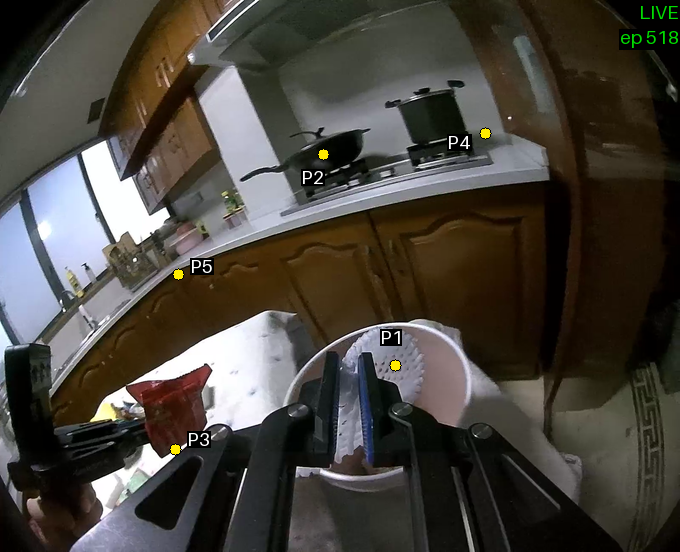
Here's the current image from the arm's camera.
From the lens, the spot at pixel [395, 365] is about 145 mm away.
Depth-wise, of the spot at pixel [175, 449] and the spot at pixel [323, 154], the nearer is the spot at pixel [175, 449].
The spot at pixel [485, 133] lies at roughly 799 mm from the camera.
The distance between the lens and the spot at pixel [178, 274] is 1379 mm.
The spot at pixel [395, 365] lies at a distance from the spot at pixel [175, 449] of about 178 mm.
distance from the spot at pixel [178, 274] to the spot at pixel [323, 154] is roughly 1166 mm
